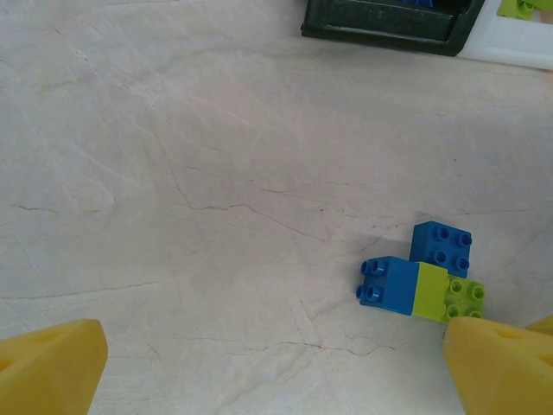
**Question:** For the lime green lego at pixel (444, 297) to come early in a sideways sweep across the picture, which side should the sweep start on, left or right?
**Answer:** Right

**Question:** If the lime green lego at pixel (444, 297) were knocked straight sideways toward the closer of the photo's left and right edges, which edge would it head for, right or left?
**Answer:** Right

